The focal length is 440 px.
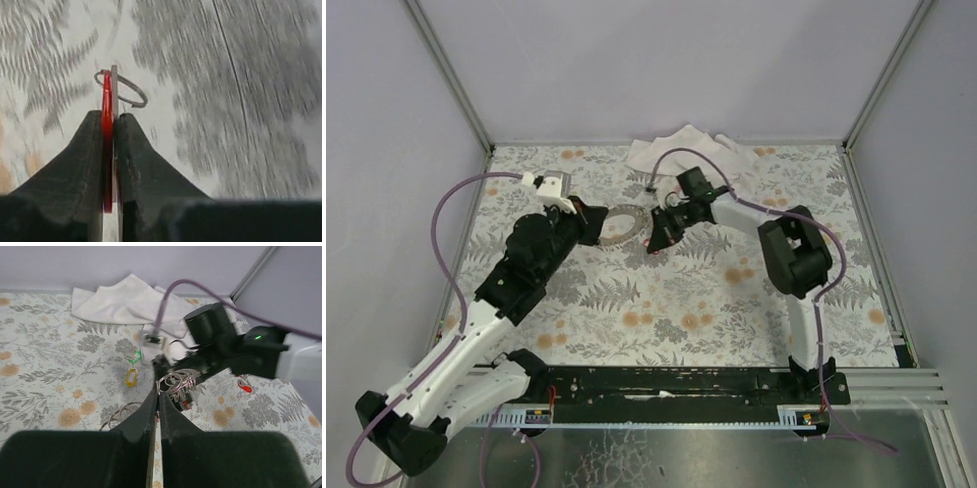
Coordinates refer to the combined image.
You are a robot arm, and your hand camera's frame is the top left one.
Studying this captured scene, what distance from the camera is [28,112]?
26.1cm

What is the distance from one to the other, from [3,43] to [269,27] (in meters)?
0.169

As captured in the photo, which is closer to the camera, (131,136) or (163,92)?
(131,136)

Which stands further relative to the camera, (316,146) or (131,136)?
(316,146)

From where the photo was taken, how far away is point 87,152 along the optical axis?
0.102m

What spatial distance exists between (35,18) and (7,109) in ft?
0.208

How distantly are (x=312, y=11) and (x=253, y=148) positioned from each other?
2.32 inches

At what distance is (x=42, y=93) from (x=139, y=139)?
0.153 m

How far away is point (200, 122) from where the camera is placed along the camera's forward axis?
198 millimetres

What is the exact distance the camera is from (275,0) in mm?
171

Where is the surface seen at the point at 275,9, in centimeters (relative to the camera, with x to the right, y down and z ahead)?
(4.5, -4.4, 17.2)

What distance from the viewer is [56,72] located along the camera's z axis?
243mm

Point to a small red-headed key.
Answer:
[106,101]

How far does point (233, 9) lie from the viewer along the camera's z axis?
18.1 centimetres

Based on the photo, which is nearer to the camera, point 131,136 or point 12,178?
point 131,136

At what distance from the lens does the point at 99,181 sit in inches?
3.72

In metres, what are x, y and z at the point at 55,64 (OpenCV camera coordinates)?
(-0.060, -0.032, 0.243)

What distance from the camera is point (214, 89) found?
0.629 feet
